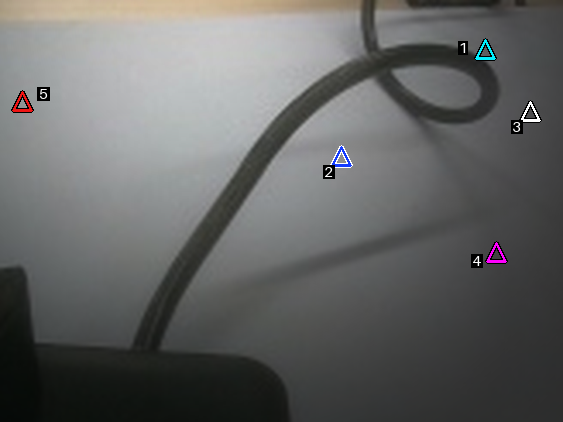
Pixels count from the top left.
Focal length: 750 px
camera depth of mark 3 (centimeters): 38.9
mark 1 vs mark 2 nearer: mark 2
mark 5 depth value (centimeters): 31.5
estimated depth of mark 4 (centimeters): 29.3
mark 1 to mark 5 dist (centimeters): 26.2
